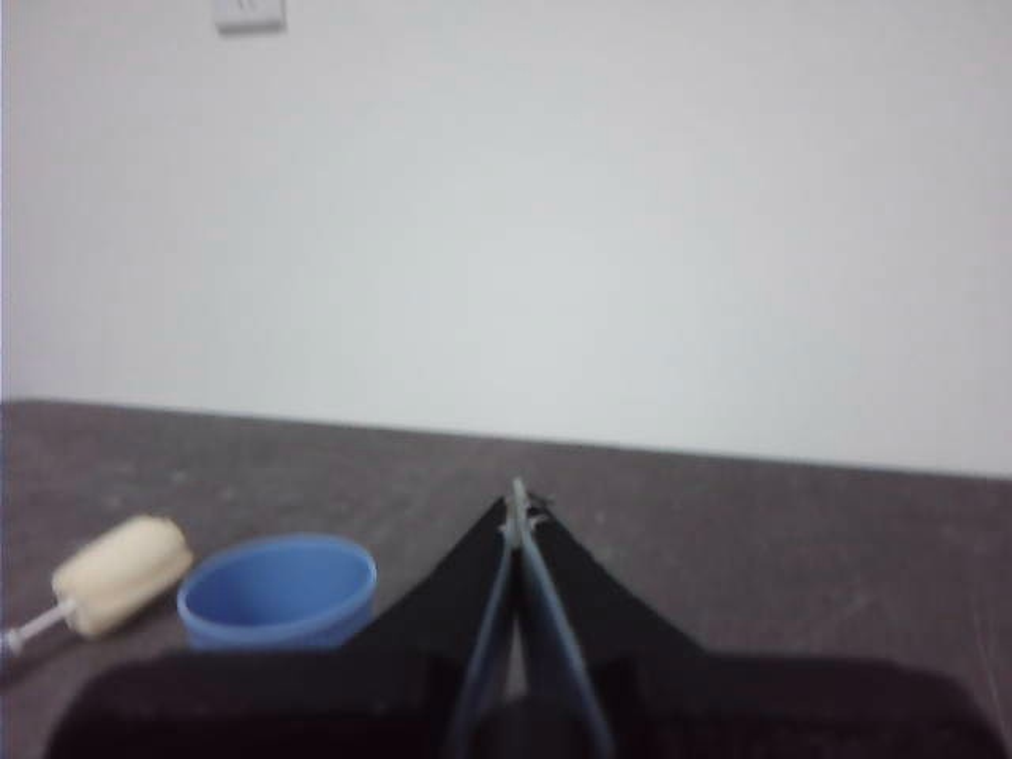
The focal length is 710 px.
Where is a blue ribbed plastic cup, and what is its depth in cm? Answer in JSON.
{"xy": [290, 592], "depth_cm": 36.4}
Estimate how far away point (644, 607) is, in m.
0.092
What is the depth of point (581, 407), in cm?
78.9
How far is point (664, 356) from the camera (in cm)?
75.0
